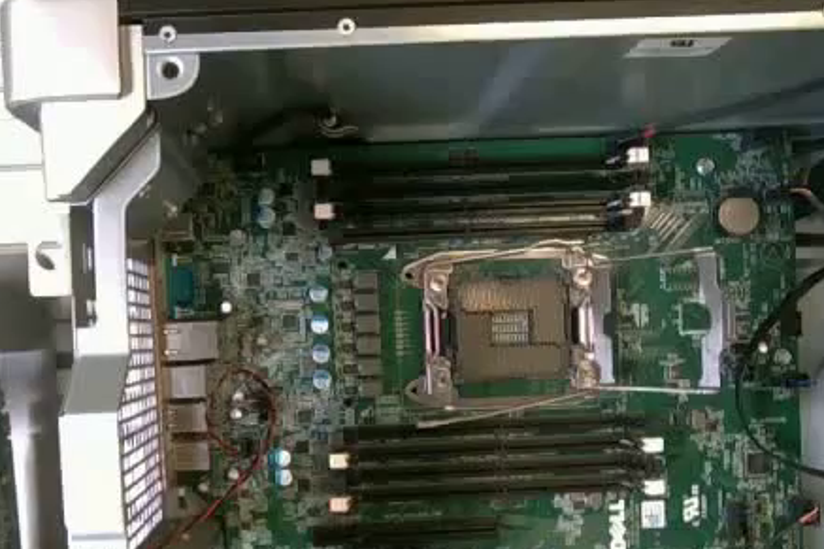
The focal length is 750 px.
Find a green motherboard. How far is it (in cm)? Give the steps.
Location: (691, 548)
Edges: (212, 428), (736, 416)
Span in pixels = √((736 − 212)² + (428 − 416)²) = 524 px
Actual span ≈ 25.5 cm
Distance from the camera = focal length × actual span ÷ span in pixels = 750 × 25.5 ÷ 524 = 36.5 cm
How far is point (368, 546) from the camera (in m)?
0.36
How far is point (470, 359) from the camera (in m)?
0.36
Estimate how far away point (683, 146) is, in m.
0.36
